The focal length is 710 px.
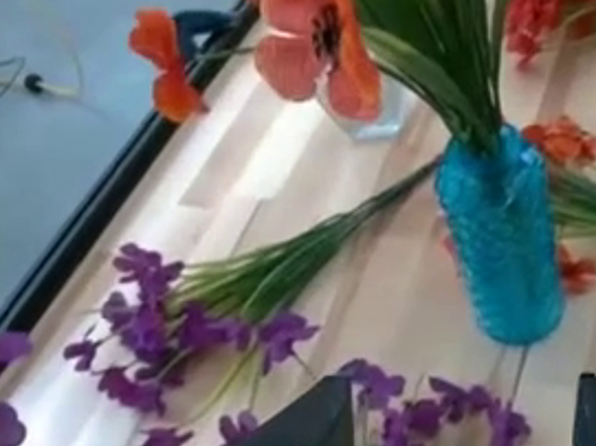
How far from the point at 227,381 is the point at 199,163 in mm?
229

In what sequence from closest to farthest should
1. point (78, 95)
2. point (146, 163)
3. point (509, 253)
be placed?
point (509, 253) → point (146, 163) → point (78, 95)

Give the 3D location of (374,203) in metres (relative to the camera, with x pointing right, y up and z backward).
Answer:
(0.055, 0.014, -0.505)

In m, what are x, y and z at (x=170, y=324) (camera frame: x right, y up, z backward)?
(-0.079, -0.065, -0.464)

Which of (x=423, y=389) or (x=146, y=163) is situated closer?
(x=423, y=389)

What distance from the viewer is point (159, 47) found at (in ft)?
0.815

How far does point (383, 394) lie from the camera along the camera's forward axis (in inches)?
15.92

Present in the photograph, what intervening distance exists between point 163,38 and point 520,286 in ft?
0.707

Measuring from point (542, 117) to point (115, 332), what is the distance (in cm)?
33.4

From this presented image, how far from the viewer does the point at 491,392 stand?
1.250 ft

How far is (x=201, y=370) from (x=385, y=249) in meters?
0.145

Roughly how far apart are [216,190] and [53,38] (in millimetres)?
2616

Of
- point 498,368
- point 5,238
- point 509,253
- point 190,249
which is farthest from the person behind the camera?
point 5,238

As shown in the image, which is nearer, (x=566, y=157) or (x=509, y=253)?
(x=509, y=253)

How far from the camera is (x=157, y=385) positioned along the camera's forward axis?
0.464 meters

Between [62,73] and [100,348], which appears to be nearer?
[100,348]

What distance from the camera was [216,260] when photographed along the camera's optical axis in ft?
1.753

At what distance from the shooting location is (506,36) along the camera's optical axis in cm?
54.6

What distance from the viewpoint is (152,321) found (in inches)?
18.13

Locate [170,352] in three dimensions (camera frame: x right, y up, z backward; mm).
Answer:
(-80, -84, -469)

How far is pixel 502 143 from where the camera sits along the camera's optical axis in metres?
0.317

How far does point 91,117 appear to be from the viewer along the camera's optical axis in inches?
98.18

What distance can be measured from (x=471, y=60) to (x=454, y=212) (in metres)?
0.083
